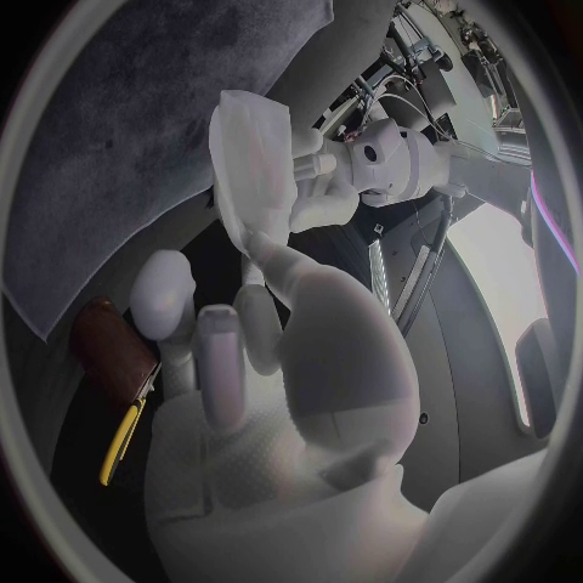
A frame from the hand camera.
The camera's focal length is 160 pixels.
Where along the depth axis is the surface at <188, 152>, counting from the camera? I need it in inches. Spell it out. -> six inches
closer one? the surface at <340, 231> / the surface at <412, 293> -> the surface at <412, 293>
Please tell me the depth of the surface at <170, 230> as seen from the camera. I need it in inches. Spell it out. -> nine inches
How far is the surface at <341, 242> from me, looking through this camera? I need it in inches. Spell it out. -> seventy-three inches
